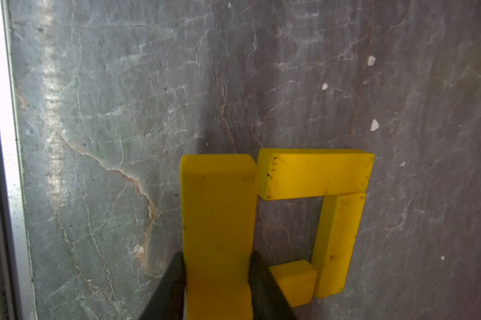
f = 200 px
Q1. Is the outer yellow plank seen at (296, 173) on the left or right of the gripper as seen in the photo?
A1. right

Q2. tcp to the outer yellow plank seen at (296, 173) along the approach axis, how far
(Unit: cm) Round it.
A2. ~5 cm

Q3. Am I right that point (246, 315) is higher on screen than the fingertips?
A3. no

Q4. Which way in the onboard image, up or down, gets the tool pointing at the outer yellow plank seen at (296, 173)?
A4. up

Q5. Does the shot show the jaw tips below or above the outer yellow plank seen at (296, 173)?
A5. below

